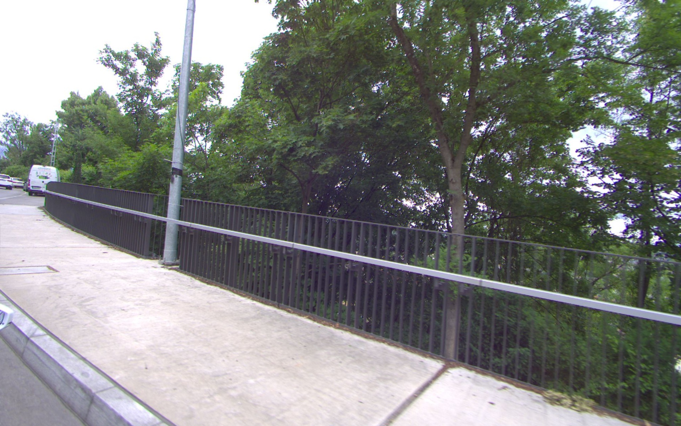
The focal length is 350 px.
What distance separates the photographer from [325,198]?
12.7 meters

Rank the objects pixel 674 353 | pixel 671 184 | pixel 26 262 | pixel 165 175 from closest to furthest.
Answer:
pixel 674 353 → pixel 26 262 → pixel 671 184 → pixel 165 175

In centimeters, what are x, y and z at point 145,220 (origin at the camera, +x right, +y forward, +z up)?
(-414, 737, 5)

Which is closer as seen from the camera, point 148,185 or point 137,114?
point 148,185

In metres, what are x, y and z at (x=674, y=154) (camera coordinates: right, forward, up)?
(5.16, 5.43, 1.01)

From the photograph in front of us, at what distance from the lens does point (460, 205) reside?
6707 millimetres

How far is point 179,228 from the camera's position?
639 centimetres

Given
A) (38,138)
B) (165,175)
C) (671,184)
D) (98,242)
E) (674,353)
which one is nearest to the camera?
(674,353)

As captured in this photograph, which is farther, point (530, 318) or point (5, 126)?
point (5, 126)

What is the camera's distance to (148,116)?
50.5ft

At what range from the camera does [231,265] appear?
567 cm

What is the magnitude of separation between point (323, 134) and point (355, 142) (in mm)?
1863

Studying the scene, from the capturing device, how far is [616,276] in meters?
17.3

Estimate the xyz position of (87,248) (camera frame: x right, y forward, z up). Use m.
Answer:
(-5.72, 7.84, -0.55)

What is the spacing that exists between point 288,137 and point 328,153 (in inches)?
40.3

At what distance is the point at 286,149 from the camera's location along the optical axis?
7494 millimetres

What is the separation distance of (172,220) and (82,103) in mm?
51253

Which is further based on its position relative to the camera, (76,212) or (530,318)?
(76,212)

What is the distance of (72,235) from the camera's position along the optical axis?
31.2 feet

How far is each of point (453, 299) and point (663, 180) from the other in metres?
4.37

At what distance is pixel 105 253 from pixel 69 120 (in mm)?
49262

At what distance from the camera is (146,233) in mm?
7362

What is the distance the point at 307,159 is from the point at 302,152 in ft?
0.61
